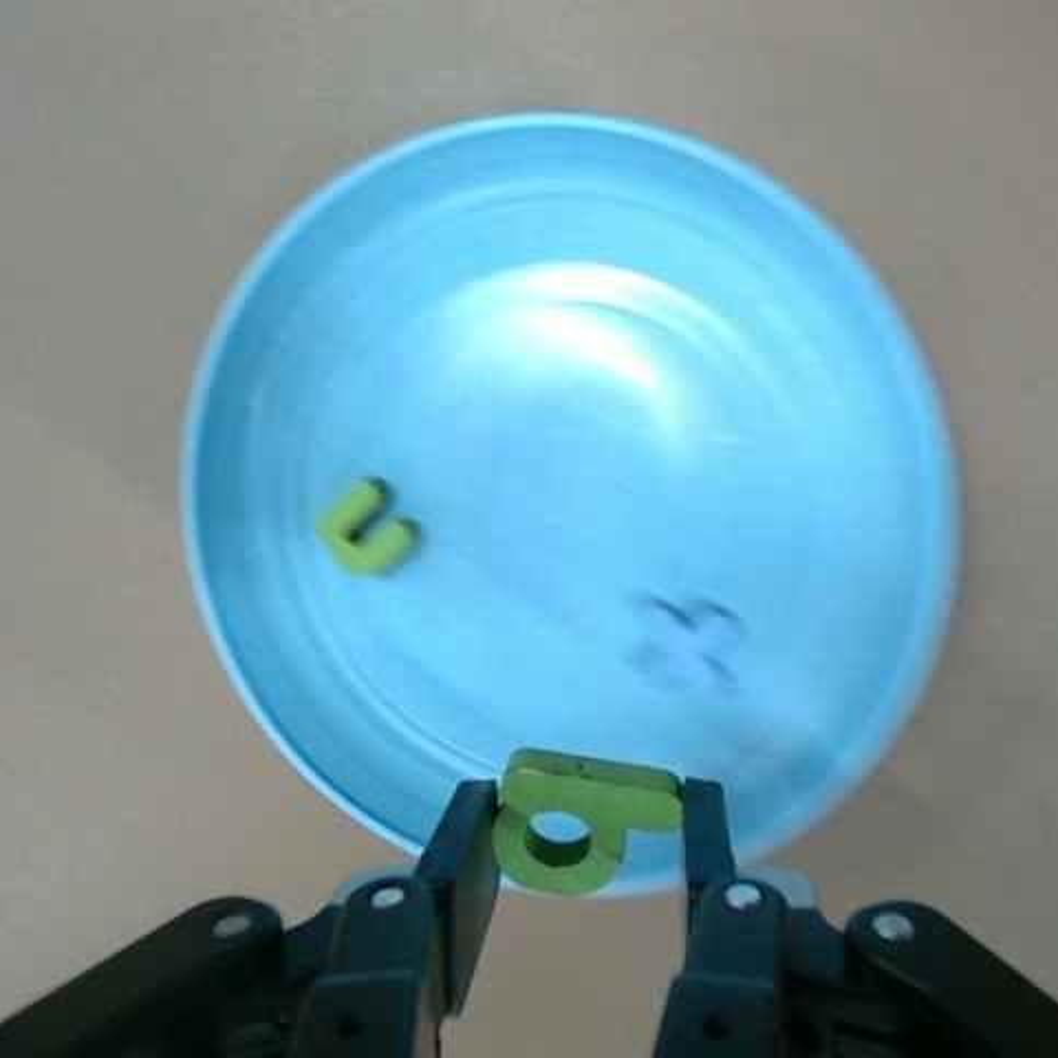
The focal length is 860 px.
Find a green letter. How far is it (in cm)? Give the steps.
Position in the image: (569, 812)
Opposite edges: (575, 895), (597, 760)
Size in the image = sqrt((597 - 575)**2 + (895 - 760)**2) = 137 px
Actual size ~ 2.4 cm
Distance from the camera = focal length * actual size / size in the image = 860 * 2.4 / 137 = 15.1 cm
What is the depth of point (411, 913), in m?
0.11
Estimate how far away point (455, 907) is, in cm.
12.5
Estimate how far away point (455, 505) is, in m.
0.24
